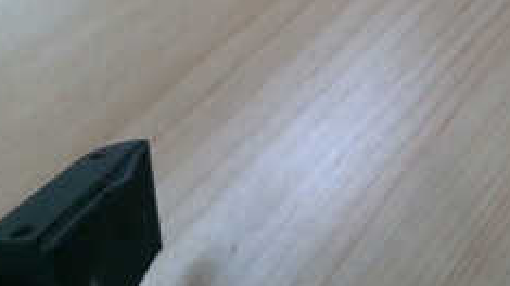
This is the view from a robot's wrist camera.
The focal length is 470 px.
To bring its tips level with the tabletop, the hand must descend 24 millimetres.
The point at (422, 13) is 0 millimetres above the tabletop.
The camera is 125 millimetres above the tabletop.
